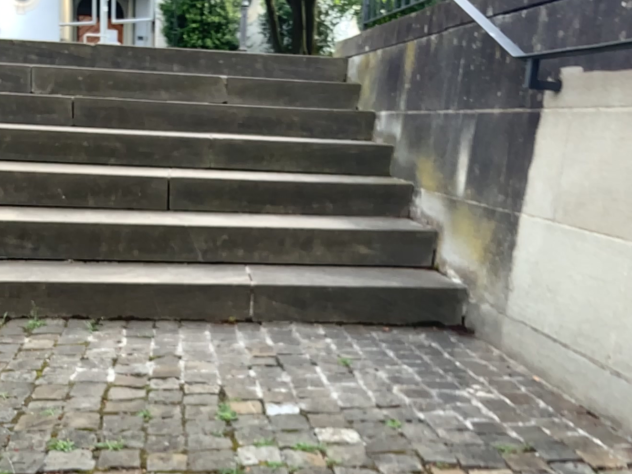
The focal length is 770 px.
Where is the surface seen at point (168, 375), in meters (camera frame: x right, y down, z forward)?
(-0.40, 0.38, 2.09)

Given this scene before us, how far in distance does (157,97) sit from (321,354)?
2174mm

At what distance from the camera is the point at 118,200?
3025 millimetres

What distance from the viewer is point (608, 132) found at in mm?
2015

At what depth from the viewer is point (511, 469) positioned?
5.48ft

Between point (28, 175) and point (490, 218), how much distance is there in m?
1.85

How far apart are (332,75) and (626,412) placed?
10.1 ft

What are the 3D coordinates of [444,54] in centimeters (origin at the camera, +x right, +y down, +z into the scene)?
(51, -74, 314)

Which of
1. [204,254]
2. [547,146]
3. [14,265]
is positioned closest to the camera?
[547,146]

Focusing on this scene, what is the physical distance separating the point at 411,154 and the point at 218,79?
1.45 metres

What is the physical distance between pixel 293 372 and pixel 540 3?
1.36 meters

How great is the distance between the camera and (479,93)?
279 centimetres

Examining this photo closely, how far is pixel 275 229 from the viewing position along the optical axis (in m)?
2.95

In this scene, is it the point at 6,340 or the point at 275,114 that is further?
the point at 275,114

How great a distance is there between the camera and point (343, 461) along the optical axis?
1636mm

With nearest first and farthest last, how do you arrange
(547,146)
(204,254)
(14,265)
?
(547,146) < (14,265) < (204,254)

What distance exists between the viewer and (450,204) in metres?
2.95

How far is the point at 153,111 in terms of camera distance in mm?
3907

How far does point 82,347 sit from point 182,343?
1.01ft

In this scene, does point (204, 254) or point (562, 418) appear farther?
point (204, 254)

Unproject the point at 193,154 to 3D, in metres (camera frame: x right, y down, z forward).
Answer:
(-0.56, -0.38, 3.50)

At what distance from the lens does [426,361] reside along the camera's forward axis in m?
2.42
